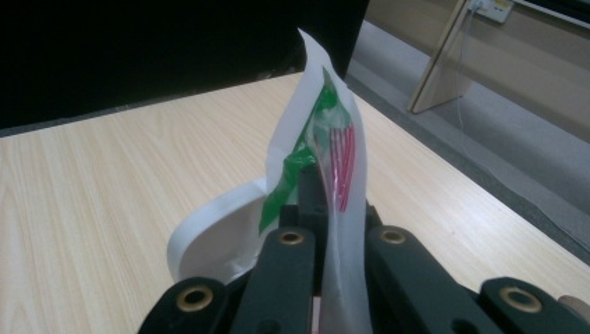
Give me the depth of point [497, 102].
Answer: Depth: 1.97 meters.
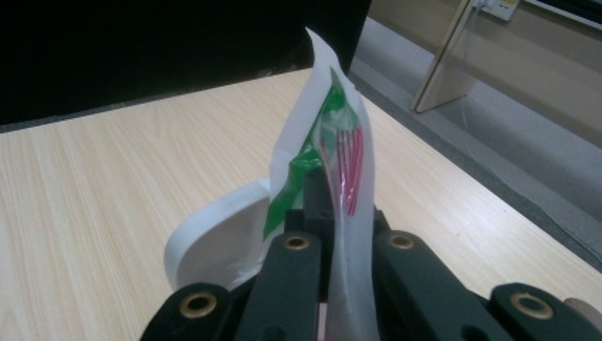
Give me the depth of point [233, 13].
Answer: Depth: 0.82 meters.
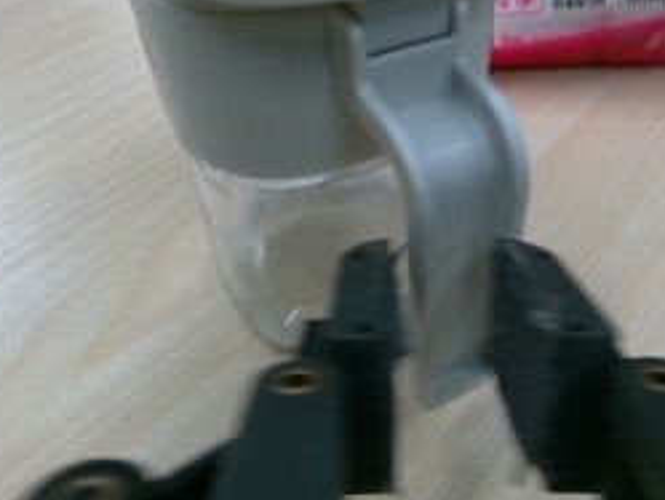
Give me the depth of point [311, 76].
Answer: Depth: 0.09 meters.
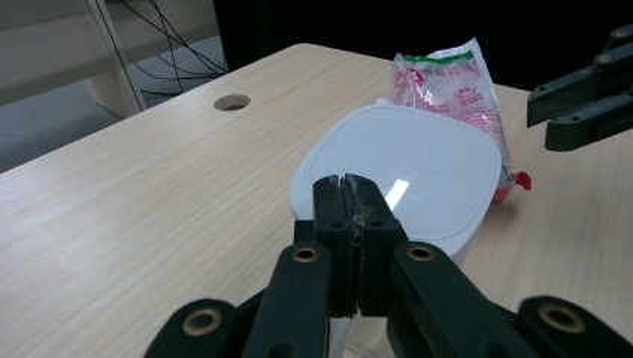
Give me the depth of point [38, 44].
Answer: Depth: 1.13 meters.
